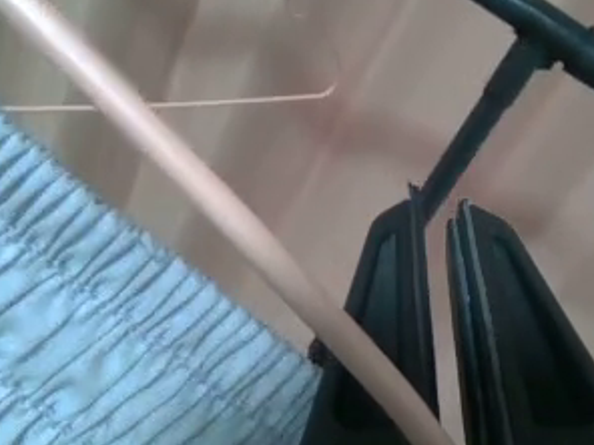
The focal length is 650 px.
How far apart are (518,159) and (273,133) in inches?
9.65

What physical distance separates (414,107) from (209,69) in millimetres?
206

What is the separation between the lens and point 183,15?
650 mm

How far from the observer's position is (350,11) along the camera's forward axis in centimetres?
59.2

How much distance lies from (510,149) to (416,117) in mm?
94

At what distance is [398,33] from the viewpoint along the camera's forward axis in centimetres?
58.6

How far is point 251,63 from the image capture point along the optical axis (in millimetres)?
647

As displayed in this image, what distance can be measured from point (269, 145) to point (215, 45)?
0.358 ft

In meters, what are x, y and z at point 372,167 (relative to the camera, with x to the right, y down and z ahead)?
(0.078, -0.055, 0.653)

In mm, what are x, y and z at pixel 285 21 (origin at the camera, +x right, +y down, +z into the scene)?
(-7, -186, 618)

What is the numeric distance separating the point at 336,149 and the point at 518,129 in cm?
18.0

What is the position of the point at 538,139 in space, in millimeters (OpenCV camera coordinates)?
(225, -77, 582)

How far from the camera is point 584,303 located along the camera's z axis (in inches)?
25.19

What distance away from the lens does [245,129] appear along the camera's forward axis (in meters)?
0.684

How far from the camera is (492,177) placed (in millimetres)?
614

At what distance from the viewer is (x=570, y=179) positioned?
0.588 metres

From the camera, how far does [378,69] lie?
1.992 ft
